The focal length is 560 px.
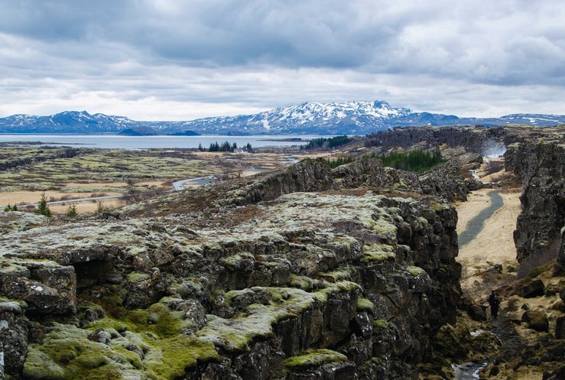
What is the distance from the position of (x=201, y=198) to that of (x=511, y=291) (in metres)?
32.5

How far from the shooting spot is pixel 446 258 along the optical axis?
49.7 m

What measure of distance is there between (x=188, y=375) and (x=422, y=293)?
899 inches

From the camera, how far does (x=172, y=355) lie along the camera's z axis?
17190mm

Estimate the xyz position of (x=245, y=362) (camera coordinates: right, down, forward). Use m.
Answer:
(-1.21, 5.65, 18.37)

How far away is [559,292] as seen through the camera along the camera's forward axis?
49404 millimetres

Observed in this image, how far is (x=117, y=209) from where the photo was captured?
62752 mm

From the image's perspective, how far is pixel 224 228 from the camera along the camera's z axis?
34306 millimetres

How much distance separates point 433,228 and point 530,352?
12.1 m

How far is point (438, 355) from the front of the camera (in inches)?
1574

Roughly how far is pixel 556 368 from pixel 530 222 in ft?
124

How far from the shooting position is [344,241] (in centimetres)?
3073

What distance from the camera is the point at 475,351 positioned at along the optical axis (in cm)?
4237

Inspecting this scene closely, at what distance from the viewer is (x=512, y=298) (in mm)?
53972

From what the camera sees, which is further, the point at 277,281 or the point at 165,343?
the point at 277,281

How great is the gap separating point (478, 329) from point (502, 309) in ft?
21.3

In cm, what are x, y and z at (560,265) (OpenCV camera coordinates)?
(2670, 727, 5381)

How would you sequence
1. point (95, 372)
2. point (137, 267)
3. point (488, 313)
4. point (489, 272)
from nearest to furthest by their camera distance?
point (95, 372), point (137, 267), point (488, 313), point (489, 272)

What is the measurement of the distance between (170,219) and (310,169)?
88.7 feet

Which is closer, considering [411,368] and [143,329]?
[143,329]

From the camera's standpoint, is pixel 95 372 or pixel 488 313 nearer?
pixel 95 372

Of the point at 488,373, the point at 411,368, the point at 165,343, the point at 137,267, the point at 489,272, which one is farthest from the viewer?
the point at 489,272

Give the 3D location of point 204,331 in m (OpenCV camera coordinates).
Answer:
(-2.68, 4.86, 19.24)
